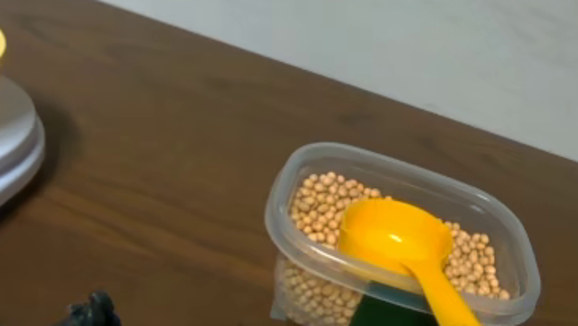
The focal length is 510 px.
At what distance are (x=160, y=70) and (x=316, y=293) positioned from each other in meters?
0.329

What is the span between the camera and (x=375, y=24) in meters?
0.582

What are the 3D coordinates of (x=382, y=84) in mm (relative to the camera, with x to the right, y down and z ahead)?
(116, -96, 615)

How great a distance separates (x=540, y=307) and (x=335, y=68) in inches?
14.24

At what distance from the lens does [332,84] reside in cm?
60.4

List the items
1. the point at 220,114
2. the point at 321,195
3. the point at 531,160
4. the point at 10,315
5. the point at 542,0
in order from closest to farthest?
1. the point at 10,315
2. the point at 321,195
3. the point at 220,114
4. the point at 542,0
5. the point at 531,160

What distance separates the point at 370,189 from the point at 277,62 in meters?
0.313

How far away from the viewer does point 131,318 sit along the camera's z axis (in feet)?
0.948

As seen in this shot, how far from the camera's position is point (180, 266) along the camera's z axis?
1.068ft

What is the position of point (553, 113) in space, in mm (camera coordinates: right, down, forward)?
(326, -62, 591)

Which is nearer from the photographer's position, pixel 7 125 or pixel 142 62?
pixel 7 125

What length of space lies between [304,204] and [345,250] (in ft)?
0.153

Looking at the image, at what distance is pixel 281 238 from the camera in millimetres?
265

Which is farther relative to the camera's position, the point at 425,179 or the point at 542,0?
the point at 542,0

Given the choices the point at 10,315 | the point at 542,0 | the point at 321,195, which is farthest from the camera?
the point at 542,0

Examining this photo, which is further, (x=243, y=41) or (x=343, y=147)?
(x=243, y=41)

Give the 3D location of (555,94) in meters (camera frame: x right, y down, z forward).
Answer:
(0.322, -0.084, 0.578)

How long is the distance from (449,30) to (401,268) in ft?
1.278

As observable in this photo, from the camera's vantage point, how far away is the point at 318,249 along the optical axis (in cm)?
25.7

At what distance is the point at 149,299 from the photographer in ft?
0.986

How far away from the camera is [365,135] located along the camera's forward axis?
51.8cm

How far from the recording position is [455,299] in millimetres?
240

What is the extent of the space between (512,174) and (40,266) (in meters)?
0.449
